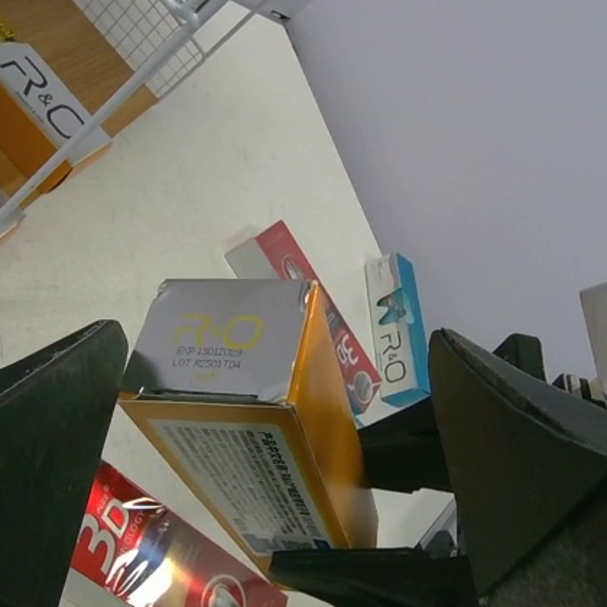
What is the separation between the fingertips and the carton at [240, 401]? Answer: 0.021 metres
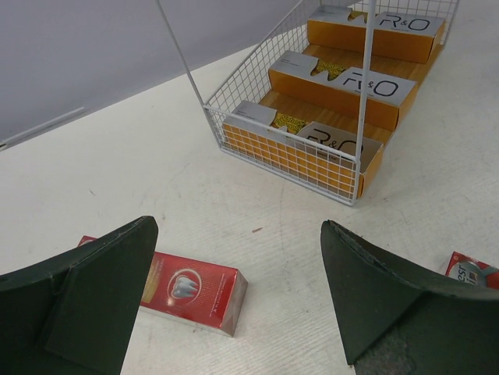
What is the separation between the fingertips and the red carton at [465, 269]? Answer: 0.210 metres
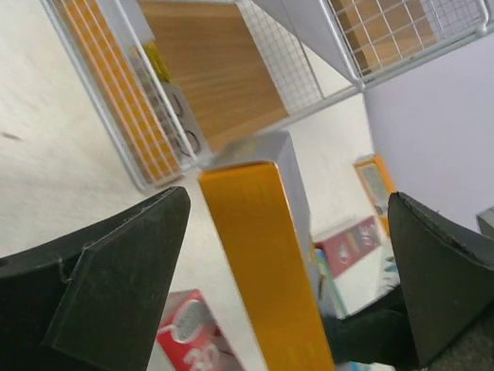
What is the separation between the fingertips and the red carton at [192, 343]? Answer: 0.222 metres
